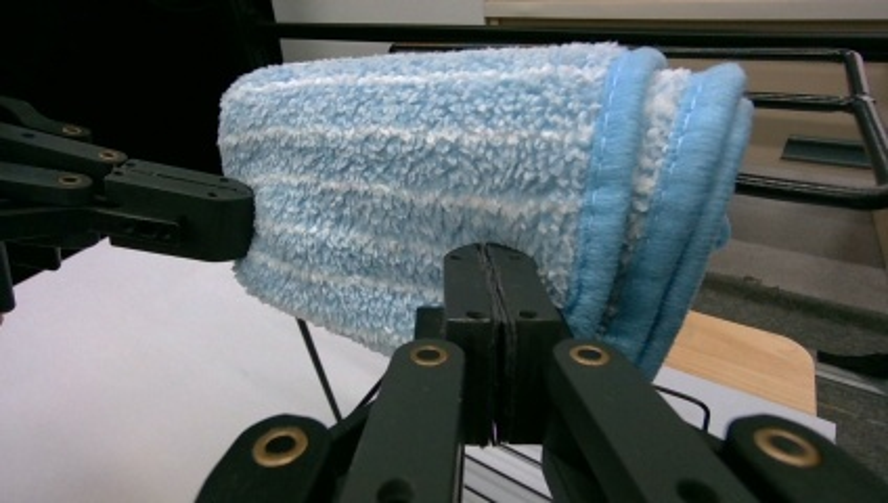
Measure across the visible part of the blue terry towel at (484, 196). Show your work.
True size ≈ 15.0 cm
Edge pixels: (228, 174), (723, 217)
Apparent size = √((723 − 228)² + (217 − 174)²) = 497 px
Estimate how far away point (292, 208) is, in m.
0.143
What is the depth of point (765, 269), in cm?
133.2
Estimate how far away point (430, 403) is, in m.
0.056
